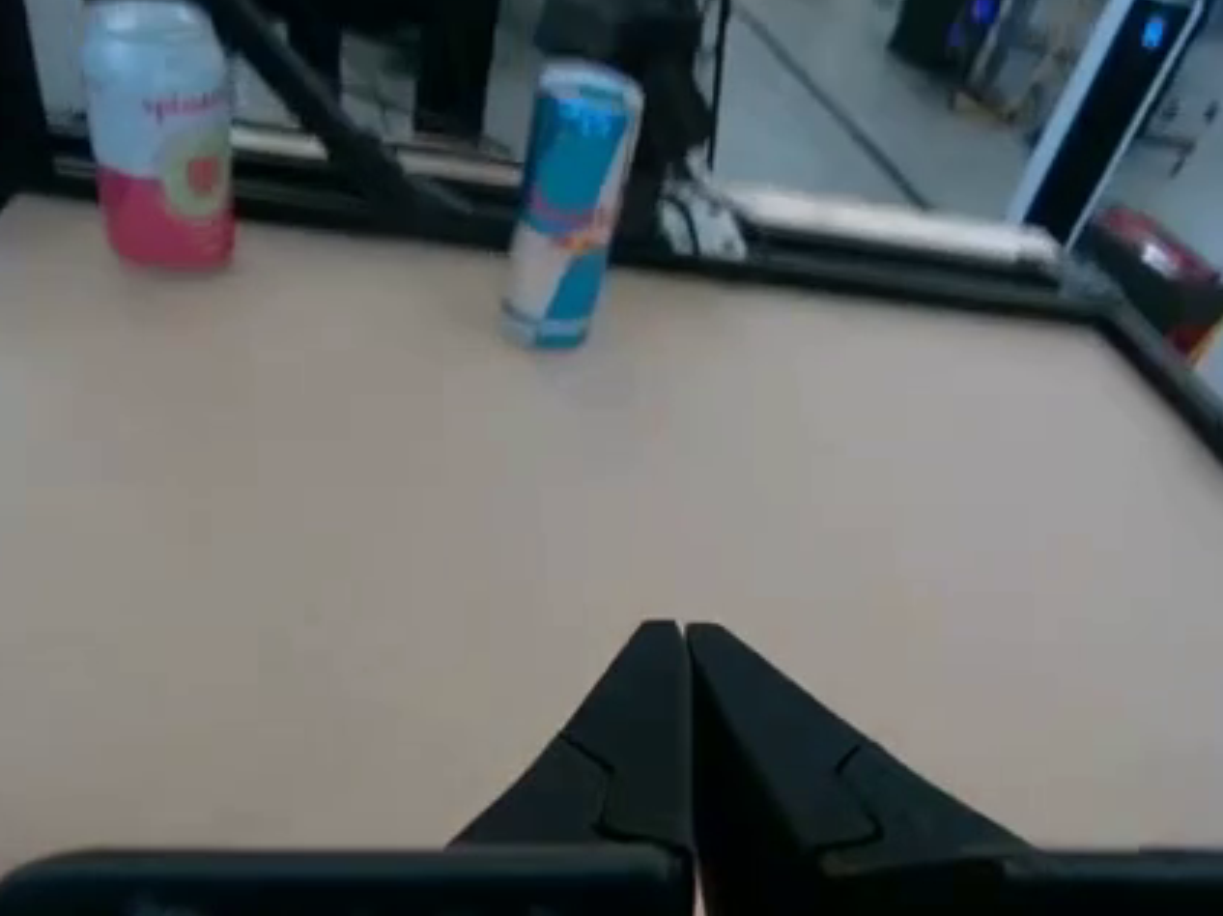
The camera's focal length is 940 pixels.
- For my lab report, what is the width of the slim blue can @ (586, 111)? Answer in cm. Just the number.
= 4.9
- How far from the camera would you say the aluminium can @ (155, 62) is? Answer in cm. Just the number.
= 44.1
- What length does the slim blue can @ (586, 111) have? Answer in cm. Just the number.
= 14.5
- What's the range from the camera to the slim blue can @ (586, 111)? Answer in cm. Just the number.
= 45.2
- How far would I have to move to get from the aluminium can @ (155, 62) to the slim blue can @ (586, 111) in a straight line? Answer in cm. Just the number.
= 20.5
